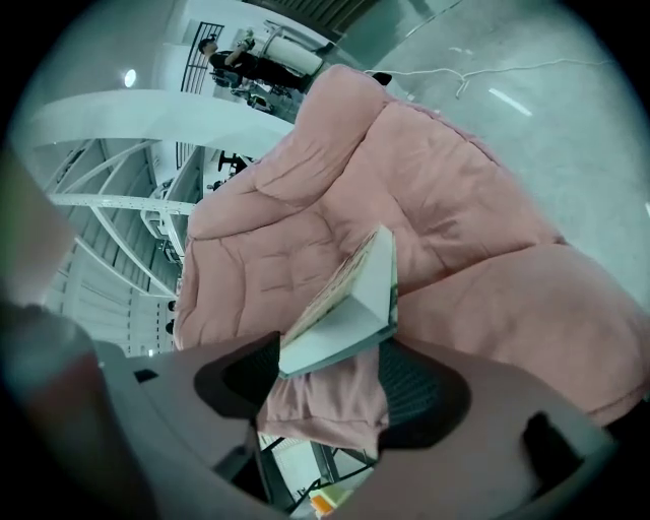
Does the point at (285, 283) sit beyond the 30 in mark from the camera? no
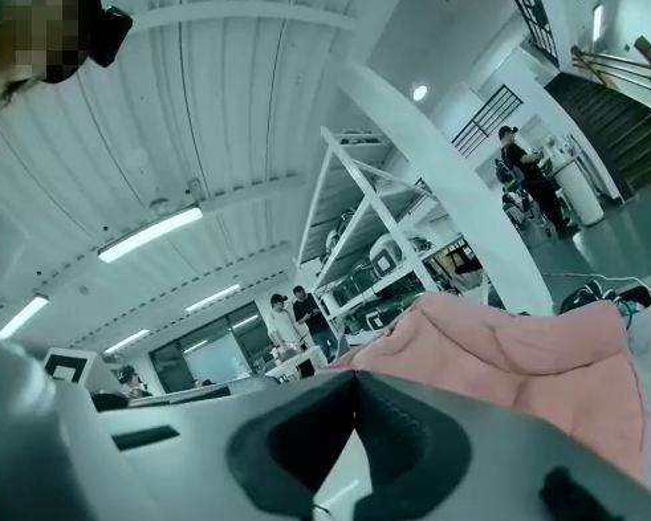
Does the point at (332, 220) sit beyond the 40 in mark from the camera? yes
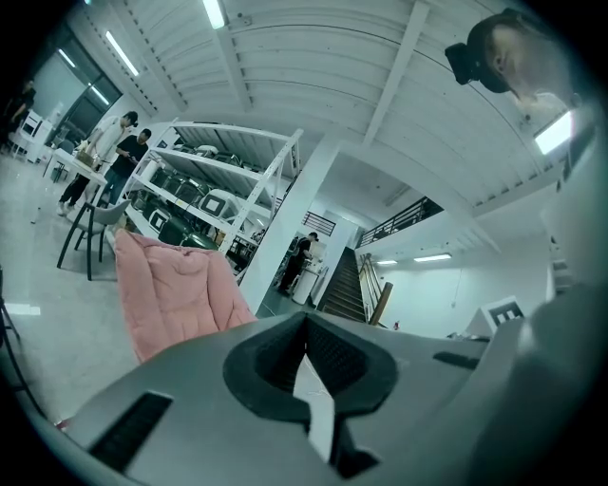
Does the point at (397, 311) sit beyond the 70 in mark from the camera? yes
